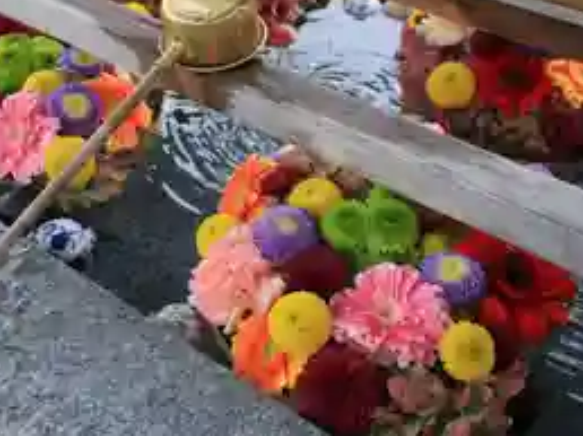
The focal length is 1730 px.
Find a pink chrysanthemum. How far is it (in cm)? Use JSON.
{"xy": [392, 315], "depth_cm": 124.5}
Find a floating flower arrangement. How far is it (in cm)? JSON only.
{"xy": [371, 301], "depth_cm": 125.7}
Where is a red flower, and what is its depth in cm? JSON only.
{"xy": [520, 292], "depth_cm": 127.7}
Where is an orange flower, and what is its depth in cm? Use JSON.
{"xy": [260, 358], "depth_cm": 125.8}
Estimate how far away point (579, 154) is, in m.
1.533
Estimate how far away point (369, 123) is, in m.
1.281
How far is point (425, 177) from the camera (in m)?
1.222
